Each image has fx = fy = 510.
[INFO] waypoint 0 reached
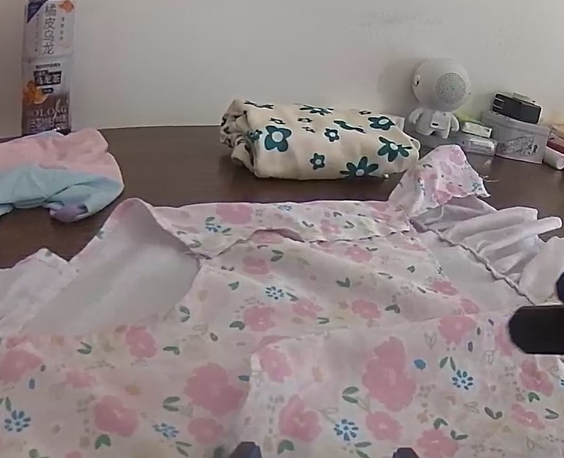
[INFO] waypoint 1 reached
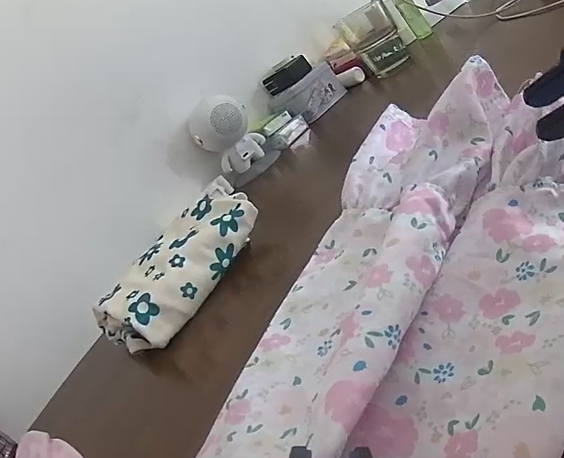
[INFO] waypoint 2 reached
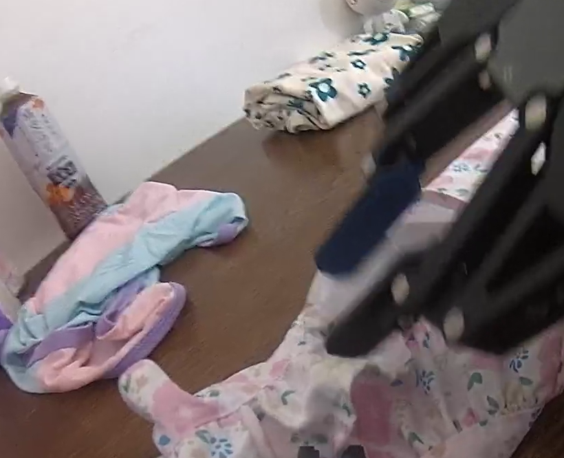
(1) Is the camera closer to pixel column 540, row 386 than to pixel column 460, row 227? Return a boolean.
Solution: False
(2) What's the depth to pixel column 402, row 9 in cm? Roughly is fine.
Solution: About 77cm.
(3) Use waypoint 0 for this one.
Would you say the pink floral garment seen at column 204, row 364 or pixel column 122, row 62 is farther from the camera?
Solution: Pixel column 122, row 62.
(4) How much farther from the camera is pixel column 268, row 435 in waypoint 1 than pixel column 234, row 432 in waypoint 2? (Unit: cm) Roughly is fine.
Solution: 5cm.
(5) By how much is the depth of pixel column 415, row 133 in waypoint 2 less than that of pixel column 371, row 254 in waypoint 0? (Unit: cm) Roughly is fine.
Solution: 14cm.
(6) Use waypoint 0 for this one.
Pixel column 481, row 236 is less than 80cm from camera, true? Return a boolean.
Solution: True
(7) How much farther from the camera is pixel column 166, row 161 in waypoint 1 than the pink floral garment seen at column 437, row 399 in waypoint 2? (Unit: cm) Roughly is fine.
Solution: 58cm.
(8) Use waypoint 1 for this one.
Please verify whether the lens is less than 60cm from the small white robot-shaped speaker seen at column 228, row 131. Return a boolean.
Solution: False
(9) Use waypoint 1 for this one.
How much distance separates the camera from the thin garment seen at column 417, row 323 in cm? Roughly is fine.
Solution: About 22cm.
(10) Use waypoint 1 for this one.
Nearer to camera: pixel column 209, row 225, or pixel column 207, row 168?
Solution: Pixel column 209, row 225.
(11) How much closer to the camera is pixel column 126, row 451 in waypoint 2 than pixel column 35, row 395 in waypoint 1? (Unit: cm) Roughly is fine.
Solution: 36cm.
